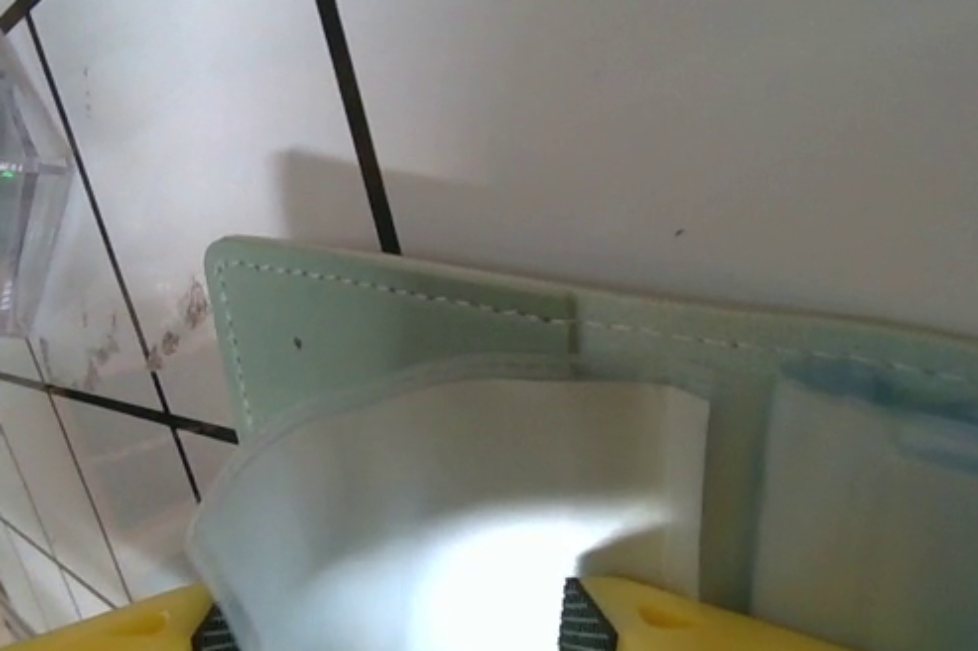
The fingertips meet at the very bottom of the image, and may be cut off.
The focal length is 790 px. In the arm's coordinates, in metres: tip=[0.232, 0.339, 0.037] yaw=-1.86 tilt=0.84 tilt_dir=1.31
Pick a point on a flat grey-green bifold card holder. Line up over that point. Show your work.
Flat grey-green bifold card holder: pixel (405, 332)
Spot straight below the gripper: (481, 563)
Error right in the picture ≈ -0.017 m
Error up in the picture ≈ 0.026 m
Picture right, in the arm's axes = (cos(yaw), sin(yaw)) = (cos(-1.86), sin(-1.86)) = (-0.285, -0.958)
Picture up, in the arm's axes = (-sin(yaw), cos(yaw)) = (0.958, -0.285)
Move = error right × picture right + error up × picture up = -0.017 × (-0.285, -0.958) + 0.026 × (0.958, -0.285) = (0.030, 0.009) m
Target = tip + move = (0.232, 0.339) + (0.030, 0.009) = (0.262, 0.348) m
Distance to move = √(0.030² + 0.009²) = 0.031 m
Lined up to begin with (within 0.02 m)? 0.031 ≥ 0.02, so no
